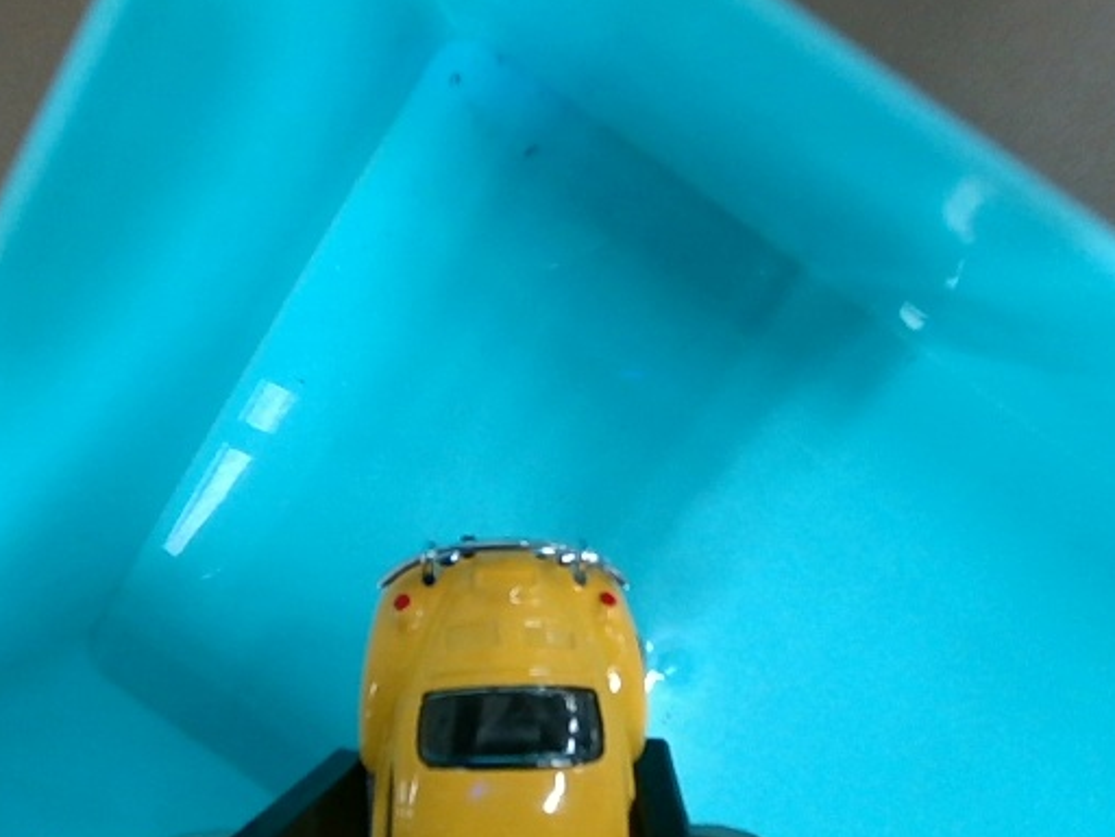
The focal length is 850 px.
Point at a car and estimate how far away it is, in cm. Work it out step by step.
Position in the image: (504, 698)
Edge pixels: (366, 768), (632, 768)
Apparent size = 632 − 366 = 266 px
Physical size ≈ 4.3 cm
Depth = focal length × physical size ÷ apparent size = 850 × 4.3 ÷ 266 = 13.7 cm
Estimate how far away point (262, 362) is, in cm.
23.4
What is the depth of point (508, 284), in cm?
22.4
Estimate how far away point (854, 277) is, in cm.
20.2
